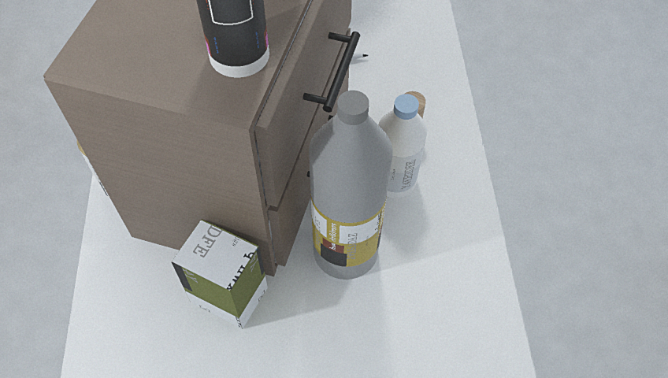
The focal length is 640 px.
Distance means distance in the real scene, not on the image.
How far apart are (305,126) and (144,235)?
27.9 cm

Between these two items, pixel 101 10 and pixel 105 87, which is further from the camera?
pixel 101 10

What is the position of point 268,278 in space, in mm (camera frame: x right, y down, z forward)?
(-87, 118, 849)

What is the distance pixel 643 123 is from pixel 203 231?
1889 millimetres

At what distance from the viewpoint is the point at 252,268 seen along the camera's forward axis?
75.0 centimetres

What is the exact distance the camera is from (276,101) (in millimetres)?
610

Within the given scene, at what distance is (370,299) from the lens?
32.86 inches

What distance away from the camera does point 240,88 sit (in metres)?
0.60

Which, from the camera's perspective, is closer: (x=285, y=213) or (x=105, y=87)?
(x=105, y=87)

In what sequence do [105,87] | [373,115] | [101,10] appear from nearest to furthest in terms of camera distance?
[105,87] < [101,10] < [373,115]

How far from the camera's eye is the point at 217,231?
748 millimetres

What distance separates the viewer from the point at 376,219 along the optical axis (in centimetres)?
73.8

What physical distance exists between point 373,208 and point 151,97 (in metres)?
0.26

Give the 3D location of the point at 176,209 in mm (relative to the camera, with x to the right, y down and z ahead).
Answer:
(-186, 24, 762)

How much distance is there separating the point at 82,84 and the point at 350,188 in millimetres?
276

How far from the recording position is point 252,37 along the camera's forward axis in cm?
57.6

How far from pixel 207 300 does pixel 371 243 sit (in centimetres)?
21.1

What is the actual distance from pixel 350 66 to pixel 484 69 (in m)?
1.37

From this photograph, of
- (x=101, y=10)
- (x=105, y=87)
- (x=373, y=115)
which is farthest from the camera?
(x=373, y=115)

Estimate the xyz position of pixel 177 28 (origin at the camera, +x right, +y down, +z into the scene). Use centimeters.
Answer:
(-15.6, -16.0, 64.5)

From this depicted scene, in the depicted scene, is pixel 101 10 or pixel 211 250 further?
pixel 211 250

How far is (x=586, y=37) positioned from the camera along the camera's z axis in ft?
7.84

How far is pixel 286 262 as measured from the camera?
0.85 metres
